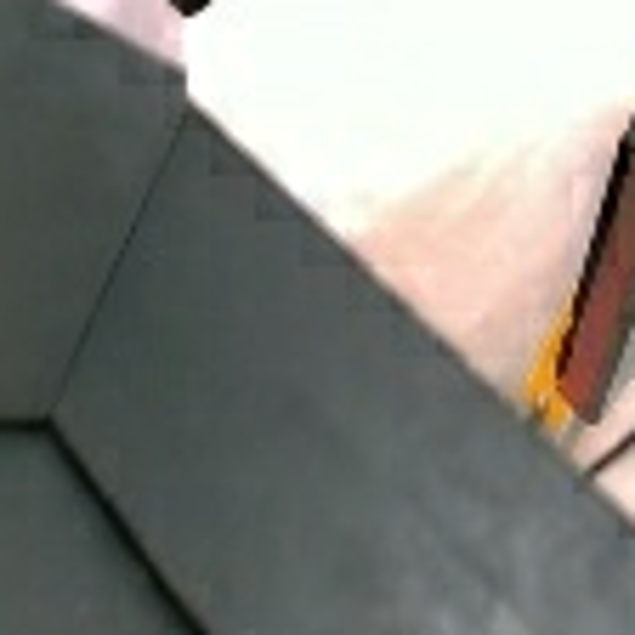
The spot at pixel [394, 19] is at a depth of 0.693 meters.
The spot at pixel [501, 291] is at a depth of 0.629 meters.
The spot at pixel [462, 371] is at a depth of 0.543 meters.
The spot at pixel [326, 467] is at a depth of 0.509 meters.
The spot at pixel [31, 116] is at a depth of 0.540 meters.
